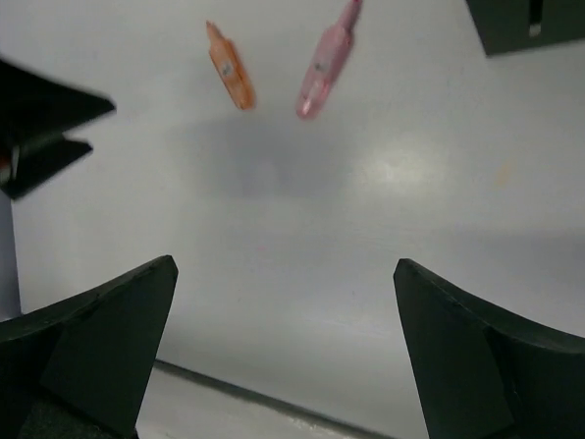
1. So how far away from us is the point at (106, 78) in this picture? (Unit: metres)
0.543 metres
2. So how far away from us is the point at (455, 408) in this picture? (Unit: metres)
0.092 metres
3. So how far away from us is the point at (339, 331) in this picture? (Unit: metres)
0.385 metres
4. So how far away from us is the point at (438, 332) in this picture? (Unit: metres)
0.103 metres
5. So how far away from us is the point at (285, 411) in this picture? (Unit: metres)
0.428 metres
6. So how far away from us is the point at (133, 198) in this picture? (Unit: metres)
0.536 metres
